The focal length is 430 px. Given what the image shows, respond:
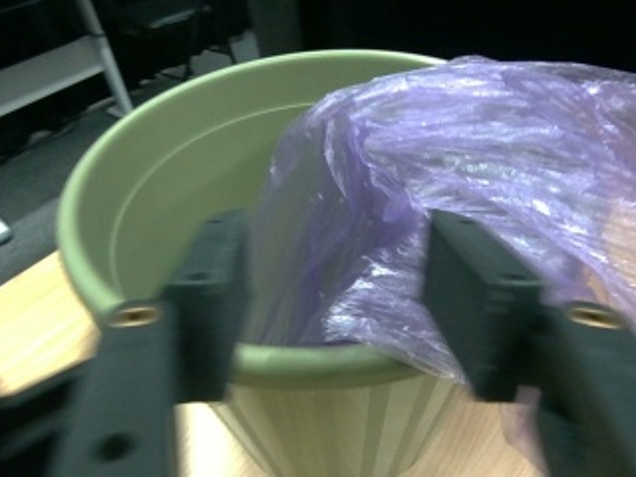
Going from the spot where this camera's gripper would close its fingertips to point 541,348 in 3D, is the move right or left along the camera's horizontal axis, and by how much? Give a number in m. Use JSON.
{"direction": "right", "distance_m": 0.032}

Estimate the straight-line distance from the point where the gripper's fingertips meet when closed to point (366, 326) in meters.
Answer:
0.02

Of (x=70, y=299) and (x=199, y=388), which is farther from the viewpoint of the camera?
(x=70, y=299)

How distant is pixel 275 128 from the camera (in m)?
0.28

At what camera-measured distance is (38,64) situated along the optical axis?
5.473 ft

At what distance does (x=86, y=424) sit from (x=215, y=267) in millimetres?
36

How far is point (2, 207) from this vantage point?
5.184 feet

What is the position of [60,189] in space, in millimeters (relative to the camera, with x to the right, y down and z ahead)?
(-1006, -190, 1642)

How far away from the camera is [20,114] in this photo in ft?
6.03

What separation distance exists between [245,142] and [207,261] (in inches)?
8.18

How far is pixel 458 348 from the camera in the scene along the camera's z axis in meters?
0.09

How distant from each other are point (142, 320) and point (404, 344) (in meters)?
0.06

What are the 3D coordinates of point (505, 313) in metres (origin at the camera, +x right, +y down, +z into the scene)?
(0.032, 0.013, 0.075)

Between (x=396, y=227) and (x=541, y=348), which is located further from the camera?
(x=396, y=227)

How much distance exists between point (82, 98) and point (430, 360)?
2.33 meters

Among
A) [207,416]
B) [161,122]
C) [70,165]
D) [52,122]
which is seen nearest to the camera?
[161,122]

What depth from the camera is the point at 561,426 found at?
66 mm

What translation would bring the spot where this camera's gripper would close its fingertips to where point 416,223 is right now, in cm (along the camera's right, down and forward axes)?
(2.7, -1.2, 2.8)

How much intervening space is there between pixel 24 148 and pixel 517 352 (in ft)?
7.50

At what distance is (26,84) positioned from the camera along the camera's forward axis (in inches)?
64.83

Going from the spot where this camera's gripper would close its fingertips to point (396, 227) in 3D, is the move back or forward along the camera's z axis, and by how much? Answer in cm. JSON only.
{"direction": "forward", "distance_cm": 3.2}

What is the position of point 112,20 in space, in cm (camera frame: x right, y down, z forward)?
(-86.9, -92.0, 178.0)

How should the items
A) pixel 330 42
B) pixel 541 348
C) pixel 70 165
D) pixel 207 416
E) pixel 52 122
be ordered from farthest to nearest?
pixel 52 122 > pixel 70 165 > pixel 330 42 > pixel 207 416 > pixel 541 348

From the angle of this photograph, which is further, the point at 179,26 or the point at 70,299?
the point at 179,26

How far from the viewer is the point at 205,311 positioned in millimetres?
76

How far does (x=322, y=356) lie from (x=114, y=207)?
0.15 metres

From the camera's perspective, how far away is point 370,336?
0.346ft
